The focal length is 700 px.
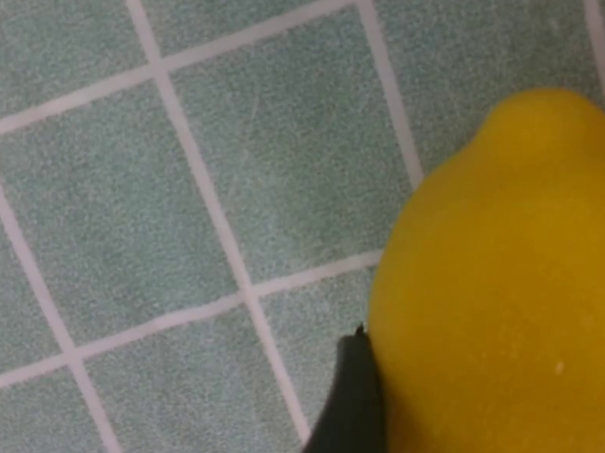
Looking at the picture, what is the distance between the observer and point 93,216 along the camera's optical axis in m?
0.140

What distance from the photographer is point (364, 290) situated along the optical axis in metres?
0.141

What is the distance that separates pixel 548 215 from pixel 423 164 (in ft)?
0.153

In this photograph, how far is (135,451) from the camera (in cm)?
15.1

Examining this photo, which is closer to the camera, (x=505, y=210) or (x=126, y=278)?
(x=505, y=210)

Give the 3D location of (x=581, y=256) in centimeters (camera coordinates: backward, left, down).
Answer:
(-8.7, -3.4, 0.4)

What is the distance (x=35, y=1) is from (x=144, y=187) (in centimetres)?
4.0

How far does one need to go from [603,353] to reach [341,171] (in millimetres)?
64

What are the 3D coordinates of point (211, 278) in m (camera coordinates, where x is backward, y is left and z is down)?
(-0.142, 0.018, 0.011)

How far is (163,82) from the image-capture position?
0.435 ft

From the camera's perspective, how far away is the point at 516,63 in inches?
5.14

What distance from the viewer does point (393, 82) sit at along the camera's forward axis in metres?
0.132

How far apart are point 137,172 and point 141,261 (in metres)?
0.018

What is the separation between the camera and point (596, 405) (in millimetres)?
83

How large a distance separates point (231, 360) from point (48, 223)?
0.046 m

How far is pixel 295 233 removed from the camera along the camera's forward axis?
139 millimetres

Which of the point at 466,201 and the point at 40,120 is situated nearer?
the point at 466,201

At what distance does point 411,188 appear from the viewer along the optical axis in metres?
0.136

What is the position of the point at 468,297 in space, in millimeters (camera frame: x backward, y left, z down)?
(-91, -21, 9)

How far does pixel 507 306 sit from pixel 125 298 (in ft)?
0.272
